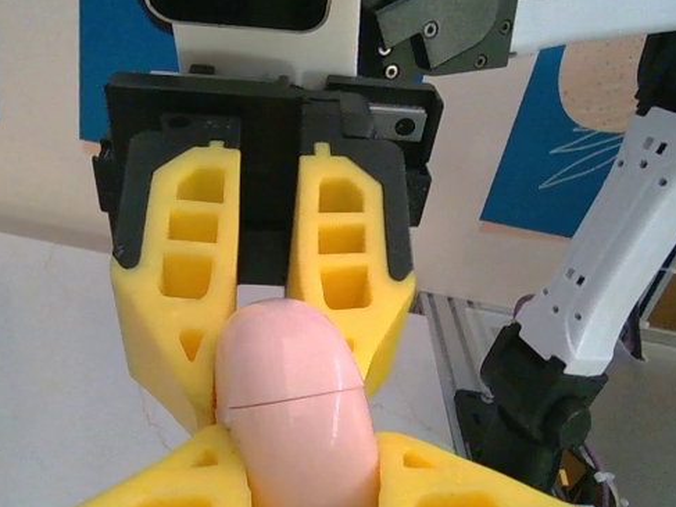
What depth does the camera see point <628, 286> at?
about 40.3 cm
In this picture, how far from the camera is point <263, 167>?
about 15.5 cm
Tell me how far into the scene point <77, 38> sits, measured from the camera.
about 64.8 cm
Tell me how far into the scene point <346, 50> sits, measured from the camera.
about 15.6 cm
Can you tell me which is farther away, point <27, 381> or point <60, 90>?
point <60, 90>
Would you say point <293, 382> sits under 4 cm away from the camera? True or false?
false
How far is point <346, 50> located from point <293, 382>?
about 11.1 cm
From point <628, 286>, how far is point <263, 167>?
about 34.2 cm
